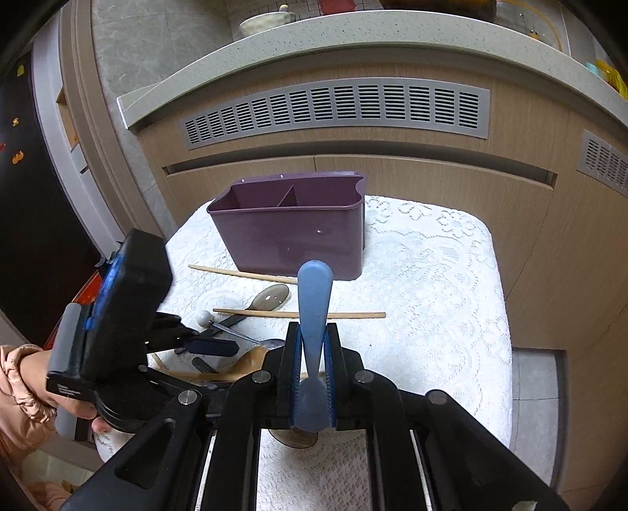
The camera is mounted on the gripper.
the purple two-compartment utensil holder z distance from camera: 261 mm
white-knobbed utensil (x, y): (205, 317)
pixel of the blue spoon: (314, 299)
